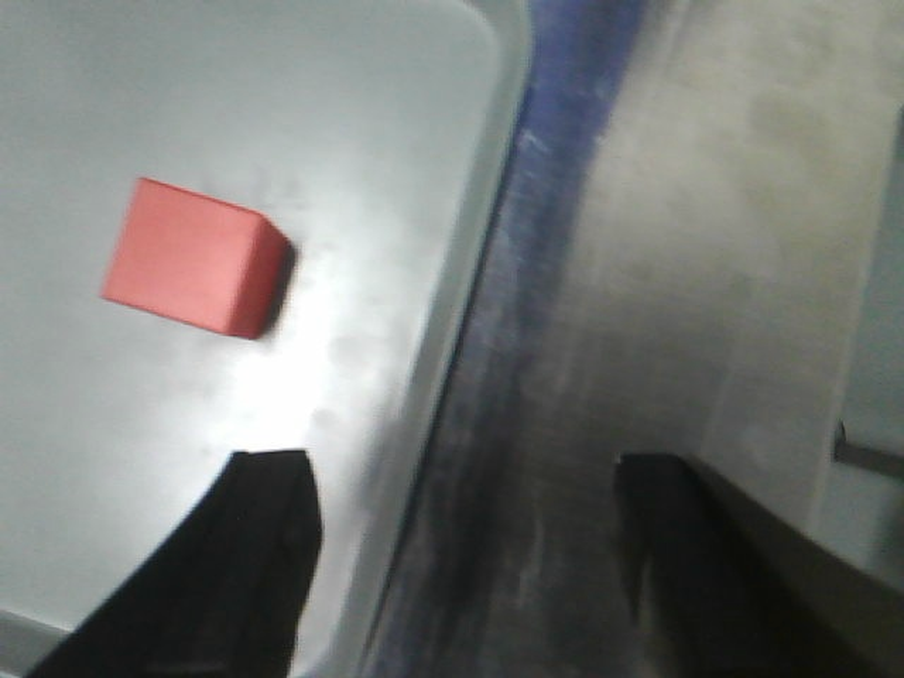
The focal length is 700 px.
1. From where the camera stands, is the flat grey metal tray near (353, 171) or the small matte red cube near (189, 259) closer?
That's the small matte red cube.
